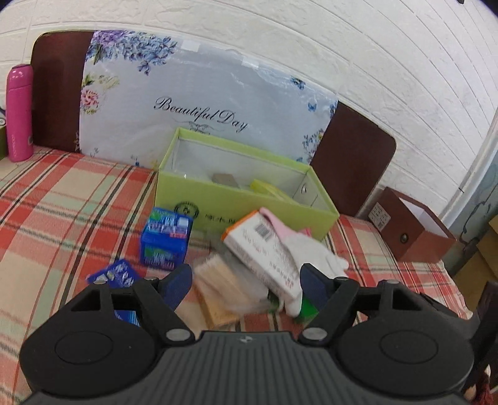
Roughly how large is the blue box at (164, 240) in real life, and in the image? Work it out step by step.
Physical size ≈ 6.9 cm
Edges: (157, 267), (172, 211)
Size in the image = √((172 − 157)² + (267 − 211)²) = 58 px
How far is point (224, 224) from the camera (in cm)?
33.5
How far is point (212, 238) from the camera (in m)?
0.318
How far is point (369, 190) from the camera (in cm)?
53.0
